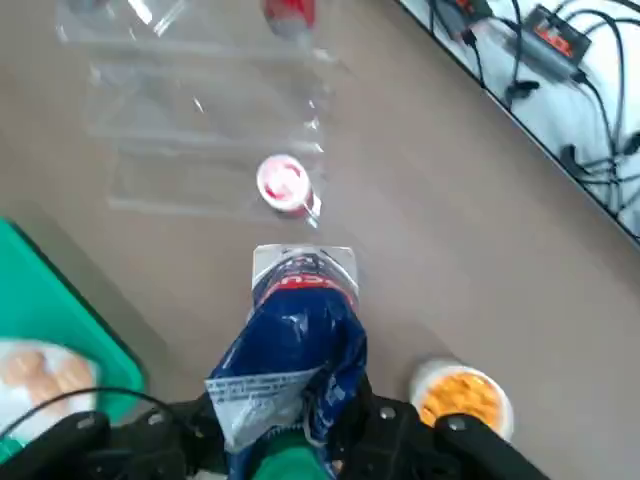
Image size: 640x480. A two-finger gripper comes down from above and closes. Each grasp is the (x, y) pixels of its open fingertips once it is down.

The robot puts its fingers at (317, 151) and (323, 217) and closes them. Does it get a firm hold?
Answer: No

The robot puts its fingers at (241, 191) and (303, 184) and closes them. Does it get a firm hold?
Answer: No

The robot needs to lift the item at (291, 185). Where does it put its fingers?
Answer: [[263, 208], [310, 165]]

